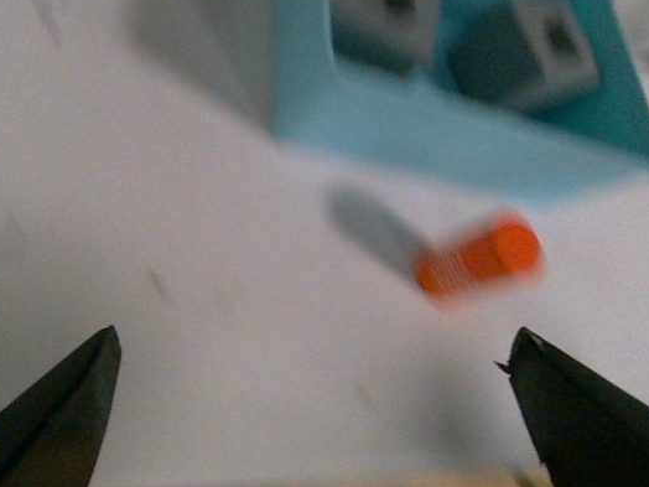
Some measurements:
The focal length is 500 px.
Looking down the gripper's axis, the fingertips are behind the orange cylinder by 18.9 centimeters.
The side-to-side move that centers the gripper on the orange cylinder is 14.8 centimeters right.
